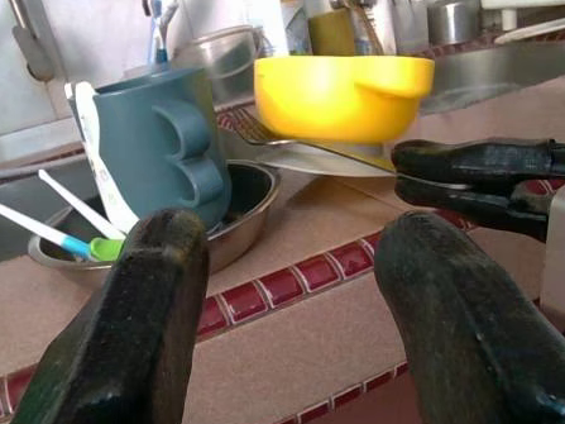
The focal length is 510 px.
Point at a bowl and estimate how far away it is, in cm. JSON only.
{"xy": [349, 99], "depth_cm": 28.0}
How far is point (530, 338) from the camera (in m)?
0.06
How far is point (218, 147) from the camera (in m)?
0.28
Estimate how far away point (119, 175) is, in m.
0.27
